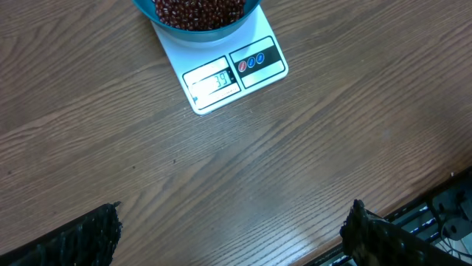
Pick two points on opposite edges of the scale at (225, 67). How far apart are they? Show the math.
Real size ≈ 15.2 cm
Edges: (174, 70), (269, 26)
Apparent size = sqrt((269 - 174)^2 + (70 - 26)^2) = 105 px
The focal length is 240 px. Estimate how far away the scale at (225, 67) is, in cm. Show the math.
Distance = focal length * real size / apparent size = 240 * 15.2 / 105 = 34.7 cm
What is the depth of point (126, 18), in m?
0.355
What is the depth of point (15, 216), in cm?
32.6
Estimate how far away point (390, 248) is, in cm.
7.2
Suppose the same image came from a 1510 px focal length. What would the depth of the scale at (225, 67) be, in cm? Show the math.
Distance = focal length * real size / apparent size = 1510 * 15.2 / 105 = 218.6 cm
